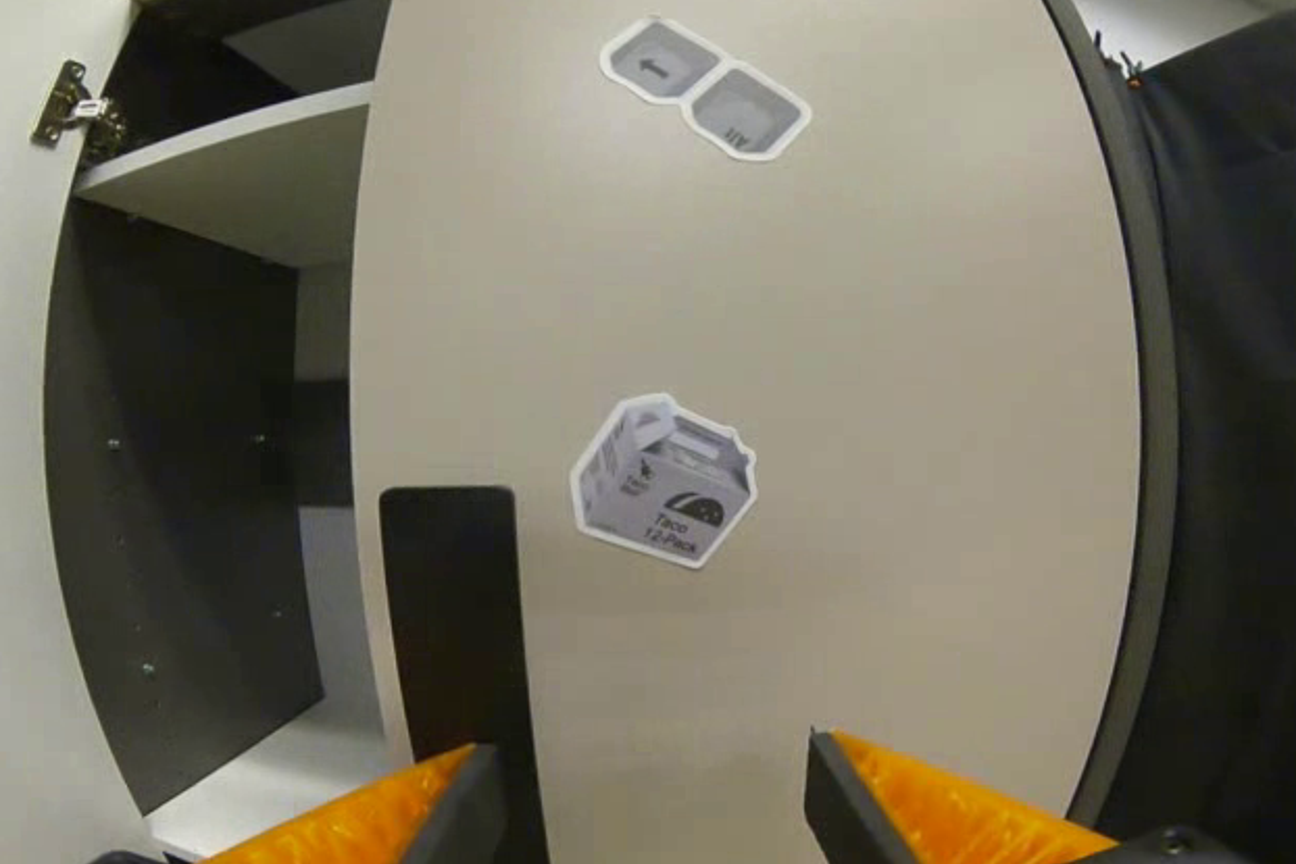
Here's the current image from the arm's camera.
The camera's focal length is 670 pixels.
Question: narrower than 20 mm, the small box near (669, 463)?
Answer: Nope.

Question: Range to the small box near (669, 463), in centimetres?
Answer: 17.0

